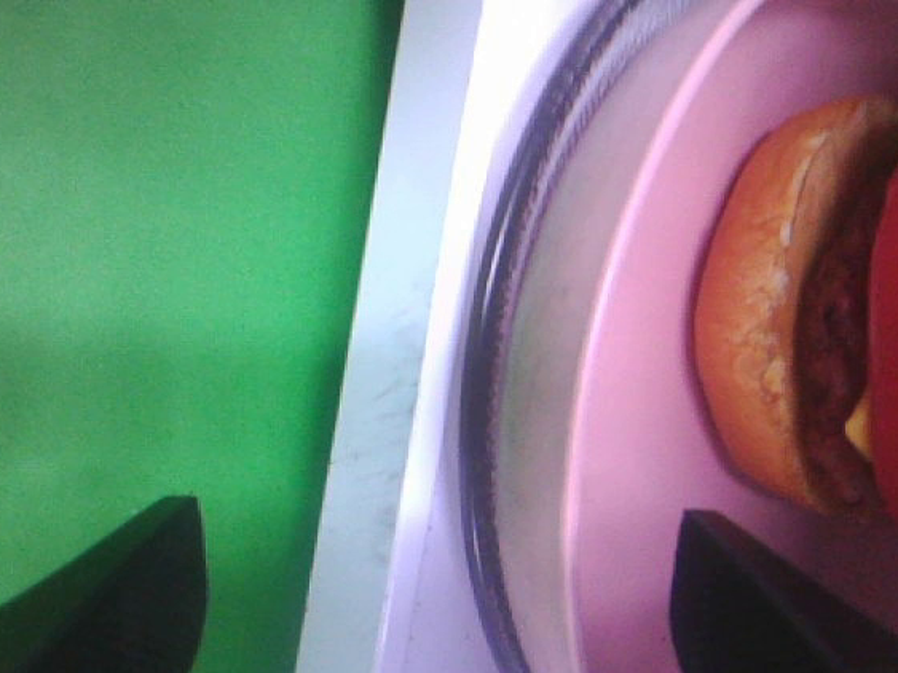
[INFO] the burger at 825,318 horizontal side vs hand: right
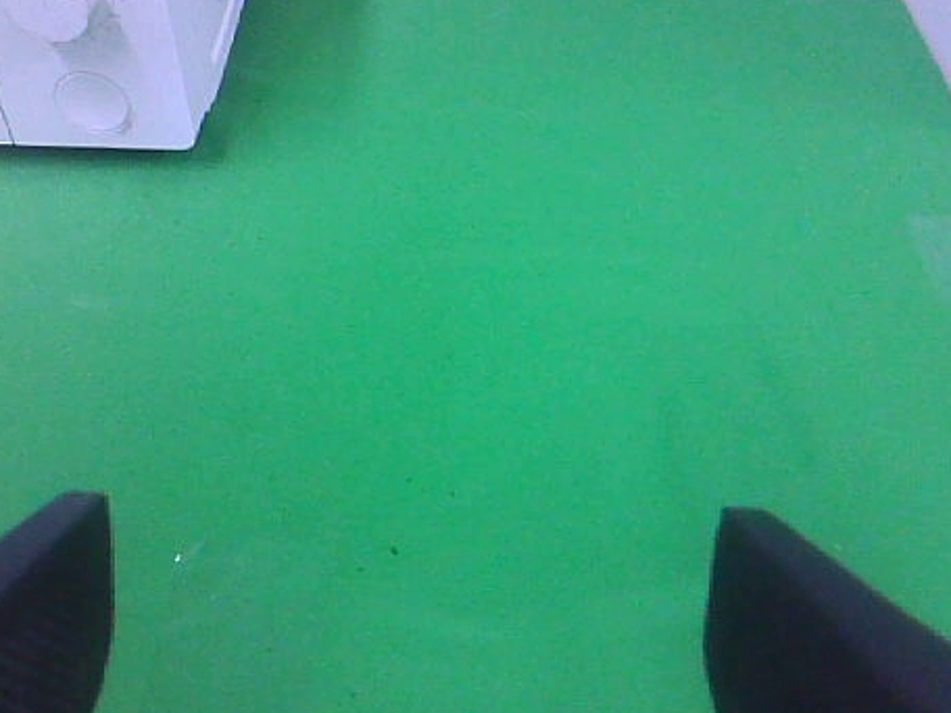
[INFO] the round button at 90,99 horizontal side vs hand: left
